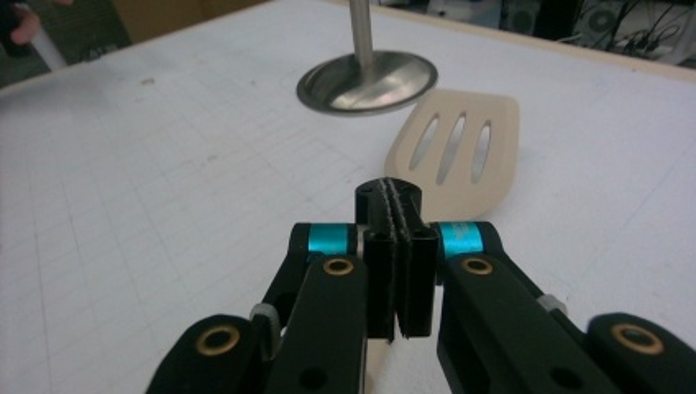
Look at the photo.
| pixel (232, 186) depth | 27.1 cm |
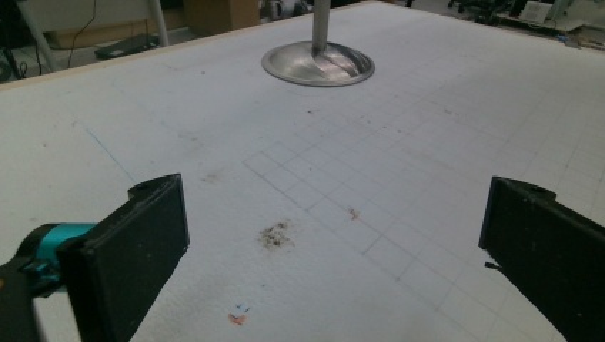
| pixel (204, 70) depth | 38.2 cm |
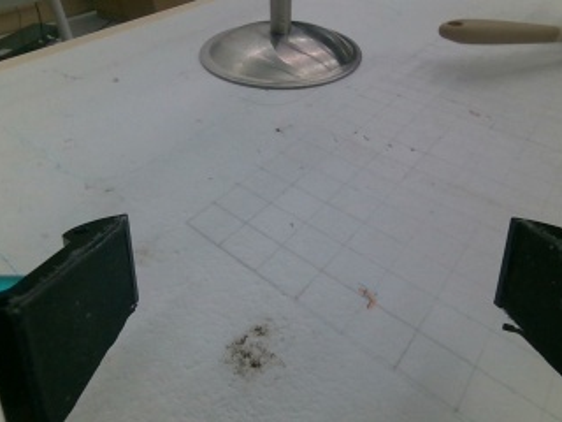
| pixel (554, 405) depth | 13.8 cm |
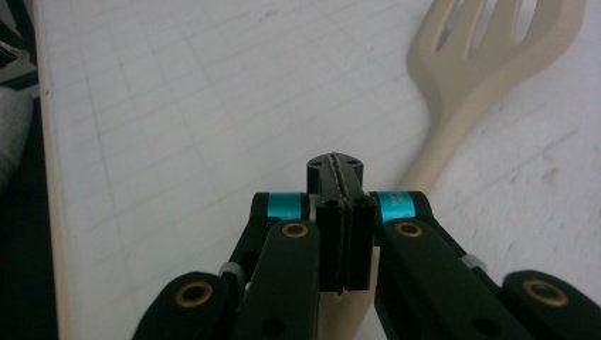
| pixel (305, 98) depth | 17.6 cm |
